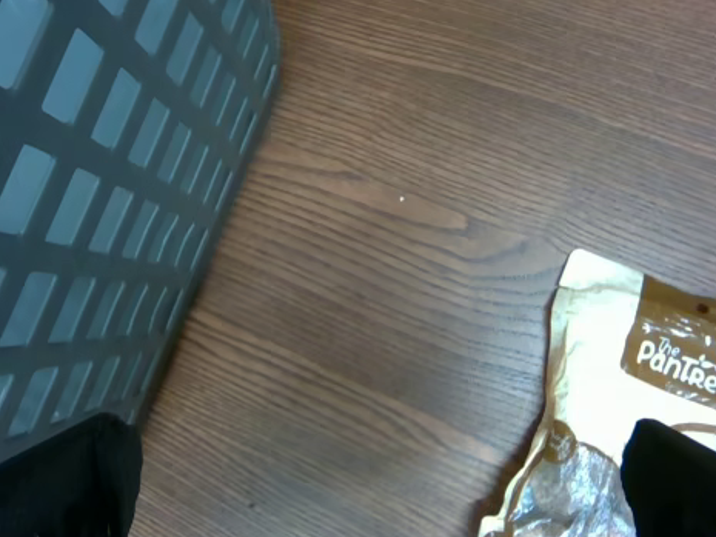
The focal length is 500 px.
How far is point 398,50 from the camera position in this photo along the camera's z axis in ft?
1.109

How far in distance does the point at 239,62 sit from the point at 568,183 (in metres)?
0.207

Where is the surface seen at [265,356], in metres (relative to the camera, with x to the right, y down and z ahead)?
(-0.059, 0.056, 0.323)

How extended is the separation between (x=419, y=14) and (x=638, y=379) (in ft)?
0.883

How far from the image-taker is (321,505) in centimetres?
30.7

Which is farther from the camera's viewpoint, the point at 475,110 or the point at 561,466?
the point at 475,110

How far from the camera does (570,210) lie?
30.8cm

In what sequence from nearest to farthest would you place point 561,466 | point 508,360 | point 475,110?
point 561,466, point 508,360, point 475,110

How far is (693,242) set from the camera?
0.968 feet

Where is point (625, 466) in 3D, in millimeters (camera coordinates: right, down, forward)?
(51, 38, 94)

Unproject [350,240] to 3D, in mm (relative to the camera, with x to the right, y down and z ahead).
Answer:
(-5, -18, 325)

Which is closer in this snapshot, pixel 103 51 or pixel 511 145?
pixel 103 51

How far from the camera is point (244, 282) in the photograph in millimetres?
331

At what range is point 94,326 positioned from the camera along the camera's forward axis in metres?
0.210

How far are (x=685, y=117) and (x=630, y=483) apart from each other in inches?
11.63

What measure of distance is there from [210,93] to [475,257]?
0.179m

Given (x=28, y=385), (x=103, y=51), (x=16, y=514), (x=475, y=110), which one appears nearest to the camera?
(x=16, y=514)

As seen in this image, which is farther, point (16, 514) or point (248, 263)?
point (248, 263)

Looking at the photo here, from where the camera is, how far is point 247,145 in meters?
0.305

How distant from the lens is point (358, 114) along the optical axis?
33.6cm

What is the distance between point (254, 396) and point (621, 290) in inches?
9.14

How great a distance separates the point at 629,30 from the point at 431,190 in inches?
6.52

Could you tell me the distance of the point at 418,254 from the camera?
0.318 metres
